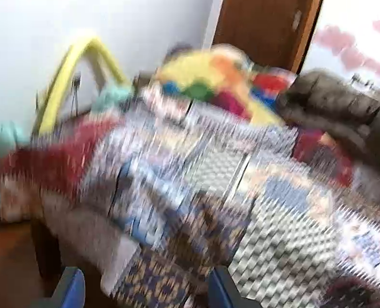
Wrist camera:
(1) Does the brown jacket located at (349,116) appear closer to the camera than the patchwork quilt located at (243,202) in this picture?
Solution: no
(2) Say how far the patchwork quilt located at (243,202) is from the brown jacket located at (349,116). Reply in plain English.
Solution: The patchwork quilt located at (243,202) and the brown jacket located at (349,116) are 524 mm apart.
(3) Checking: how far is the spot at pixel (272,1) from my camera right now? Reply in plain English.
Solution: The picture puts the spot at pixel (272,1) at a depth of 2691 mm.
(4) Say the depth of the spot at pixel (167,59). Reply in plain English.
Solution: The distance from the camera to the spot at pixel (167,59) is 2437 mm.
